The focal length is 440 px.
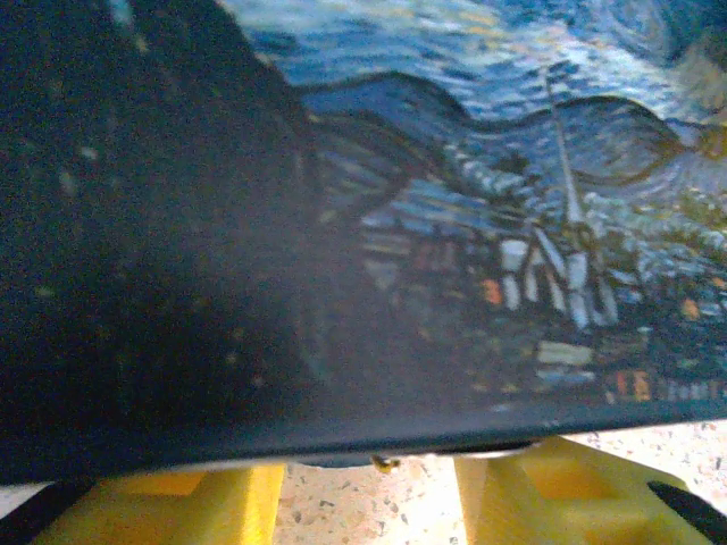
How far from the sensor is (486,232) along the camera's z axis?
47mm

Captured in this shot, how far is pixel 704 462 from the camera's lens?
16.7cm

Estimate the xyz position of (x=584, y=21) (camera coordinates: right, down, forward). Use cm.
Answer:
(3.4, -3.9, 6.7)

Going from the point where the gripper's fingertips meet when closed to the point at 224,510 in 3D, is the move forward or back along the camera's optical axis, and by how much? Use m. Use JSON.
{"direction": "back", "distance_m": 0.036}

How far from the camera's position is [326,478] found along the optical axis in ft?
0.35

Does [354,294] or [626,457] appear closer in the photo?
[354,294]

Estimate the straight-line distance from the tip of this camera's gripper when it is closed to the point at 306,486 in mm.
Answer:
25

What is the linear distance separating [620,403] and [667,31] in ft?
0.23

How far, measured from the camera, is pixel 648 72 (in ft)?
0.23

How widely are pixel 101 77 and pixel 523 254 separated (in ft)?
0.14

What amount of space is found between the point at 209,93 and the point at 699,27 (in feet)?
0.31

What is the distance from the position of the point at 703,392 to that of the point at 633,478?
1.7 centimetres

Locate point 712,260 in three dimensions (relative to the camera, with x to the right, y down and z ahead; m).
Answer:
(0.052, -0.002, 0.065)

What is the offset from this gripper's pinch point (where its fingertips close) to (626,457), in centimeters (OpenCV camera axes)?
(8.9, 2.9, 5.7)

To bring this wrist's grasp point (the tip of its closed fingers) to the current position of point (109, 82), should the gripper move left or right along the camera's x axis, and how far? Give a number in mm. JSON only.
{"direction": "left", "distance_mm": 22}

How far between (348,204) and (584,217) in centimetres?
3.2

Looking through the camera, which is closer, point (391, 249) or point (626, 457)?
point (391, 249)

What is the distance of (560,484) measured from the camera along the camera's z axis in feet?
0.23

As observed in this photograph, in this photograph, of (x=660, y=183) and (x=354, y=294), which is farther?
(x=660, y=183)

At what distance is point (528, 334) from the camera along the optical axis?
0.150 feet

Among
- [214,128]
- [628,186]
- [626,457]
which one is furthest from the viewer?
[626,457]

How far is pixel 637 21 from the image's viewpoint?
0.244ft

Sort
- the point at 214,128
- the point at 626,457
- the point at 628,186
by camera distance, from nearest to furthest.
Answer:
1. the point at 214,128
2. the point at 628,186
3. the point at 626,457

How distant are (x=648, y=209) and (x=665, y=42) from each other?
37 mm

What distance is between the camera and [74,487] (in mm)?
61

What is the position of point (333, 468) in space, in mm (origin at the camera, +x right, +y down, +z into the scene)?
(-7, 48, 108)

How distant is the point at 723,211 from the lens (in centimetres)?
7.0
